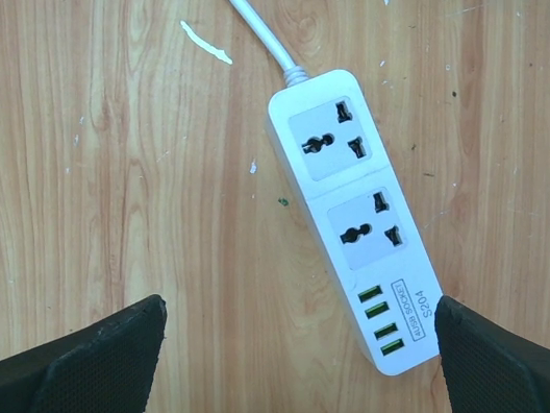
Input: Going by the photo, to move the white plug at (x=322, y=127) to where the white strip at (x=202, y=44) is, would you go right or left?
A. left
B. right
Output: A. left
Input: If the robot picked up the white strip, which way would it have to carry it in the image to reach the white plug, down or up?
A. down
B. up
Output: A. down
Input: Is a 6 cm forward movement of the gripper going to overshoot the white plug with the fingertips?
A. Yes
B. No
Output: B. No
